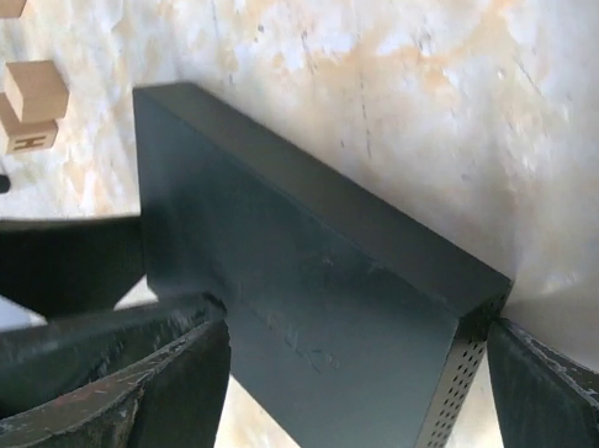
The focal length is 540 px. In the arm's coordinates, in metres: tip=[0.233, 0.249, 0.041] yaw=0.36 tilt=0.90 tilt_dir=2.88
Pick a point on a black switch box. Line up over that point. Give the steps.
Black switch box: pixel (362, 304)
Going straight down, the gripper lands at: (363, 326)
Gap right in the picture ≈ -0.001 m
Gap up in the picture ≈ 0.007 m
Picture right, in the arm's axes = (cos(yaw), sin(yaw)) = (cos(0.36), sin(0.36)) = (0.936, 0.352)
Picture up, in the arm's axes = (-sin(yaw), cos(yaw)) = (-0.352, 0.936)
Move = gap right × picture right + gap up × picture up = -0.001 × (0.936, 0.352) + 0.007 × (-0.352, 0.936) = (-0.003, 0.006) m
Target = tip + move = (0.233, 0.249) + (-0.003, 0.006) = (0.230, 0.255) m
Distance to move = √((-0.003)² + 0.006²) = 0.007 m
Lined up already (within 0.02 m)? 0.007 < 0.02, so yes
